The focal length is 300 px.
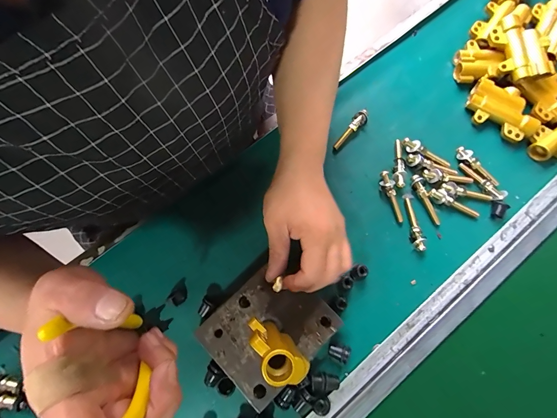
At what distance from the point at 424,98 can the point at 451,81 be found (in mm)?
52

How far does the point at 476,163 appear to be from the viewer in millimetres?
364

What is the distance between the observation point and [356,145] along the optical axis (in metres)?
0.373

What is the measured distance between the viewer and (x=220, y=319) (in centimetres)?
30.4

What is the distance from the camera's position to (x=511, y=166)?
14.55 inches

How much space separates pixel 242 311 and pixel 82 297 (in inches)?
7.28

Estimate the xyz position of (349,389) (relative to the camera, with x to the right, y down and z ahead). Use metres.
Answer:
(0.074, 0.189, 0.310)

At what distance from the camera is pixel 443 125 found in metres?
0.382

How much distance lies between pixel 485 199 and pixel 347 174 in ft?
0.553

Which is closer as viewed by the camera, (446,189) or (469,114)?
(446,189)

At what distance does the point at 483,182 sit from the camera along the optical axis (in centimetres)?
36.2

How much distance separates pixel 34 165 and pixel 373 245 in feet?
1.034

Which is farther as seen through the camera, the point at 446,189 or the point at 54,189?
the point at 446,189

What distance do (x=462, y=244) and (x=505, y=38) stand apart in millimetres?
267

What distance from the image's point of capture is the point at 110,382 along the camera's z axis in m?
0.165

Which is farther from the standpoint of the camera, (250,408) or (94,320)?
(250,408)

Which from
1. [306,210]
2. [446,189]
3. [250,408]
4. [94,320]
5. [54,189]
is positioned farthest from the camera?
[446,189]

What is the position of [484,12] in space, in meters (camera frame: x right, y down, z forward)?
(0.293, -0.278, 0.421)

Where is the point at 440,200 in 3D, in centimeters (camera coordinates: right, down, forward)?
(19.4, -1.1, 35.4)

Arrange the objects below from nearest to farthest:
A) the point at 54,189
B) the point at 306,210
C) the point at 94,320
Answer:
the point at 94,320
the point at 54,189
the point at 306,210

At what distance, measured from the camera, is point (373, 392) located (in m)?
0.311

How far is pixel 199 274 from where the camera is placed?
13.38 inches

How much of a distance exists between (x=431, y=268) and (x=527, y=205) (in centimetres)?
14.5
